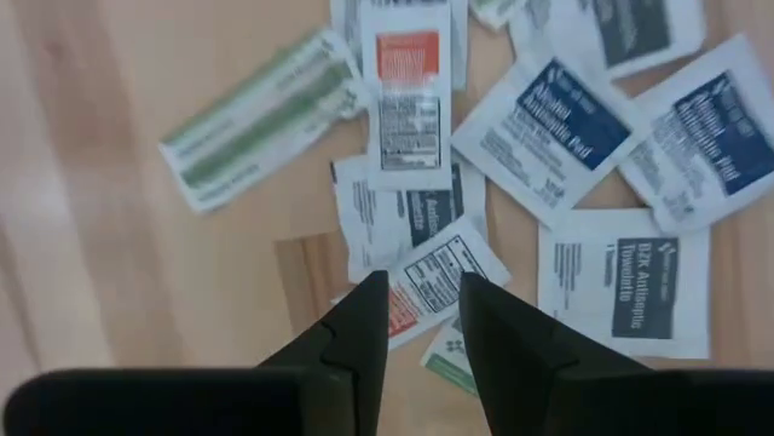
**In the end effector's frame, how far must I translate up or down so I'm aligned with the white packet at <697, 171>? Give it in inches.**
1.0 in up

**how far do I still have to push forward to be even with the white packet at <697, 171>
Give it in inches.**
1.2 in

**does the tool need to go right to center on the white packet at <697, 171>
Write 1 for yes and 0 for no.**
1

